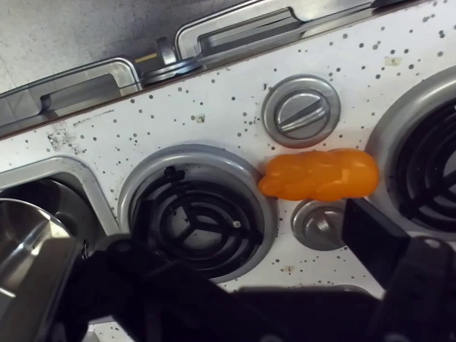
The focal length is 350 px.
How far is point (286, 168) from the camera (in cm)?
25.2
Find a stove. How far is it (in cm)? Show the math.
Pixel: (196, 212)
Edges: (130, 175), (272, 240)
Span in pixels = sqrt((272 - 130)^2 + (240 - 175)^2) = 156 px
Physical span ≈ 13.1 cm
Depth = focal length * physical span / span in pixels = 350 * 13.1 / 156 = 29.4 cm
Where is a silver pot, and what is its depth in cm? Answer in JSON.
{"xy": [16, 231], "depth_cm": 37.7}
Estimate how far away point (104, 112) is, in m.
0.276
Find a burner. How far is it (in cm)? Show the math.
Pixel: (450, 141)
Edges: (442, 105), (442, 231)
Span in pixels = 231 - 105 = 126 px
Physical span ≈ 8.9 cm
Depth = focal length * physical span / span in pixels = 350 * 8.9 / 126 = 24.7 cm
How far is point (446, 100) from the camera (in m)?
0.228
